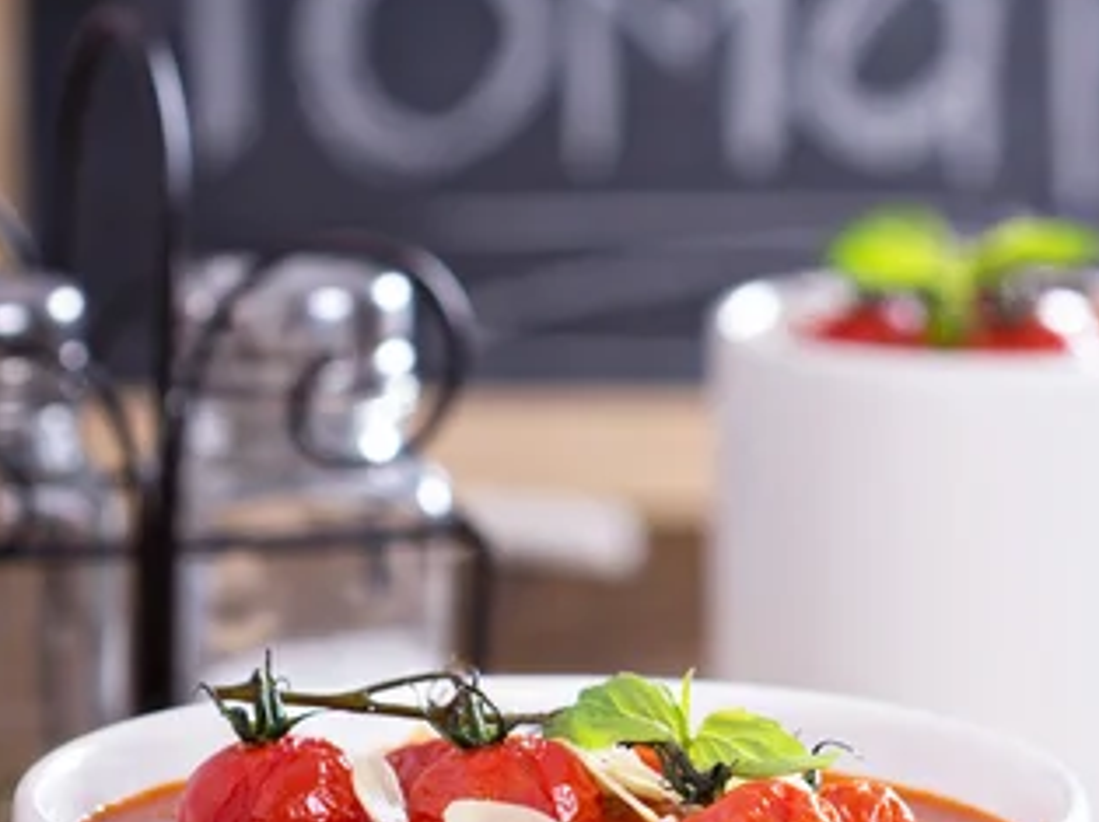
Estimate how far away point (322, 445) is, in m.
1.003
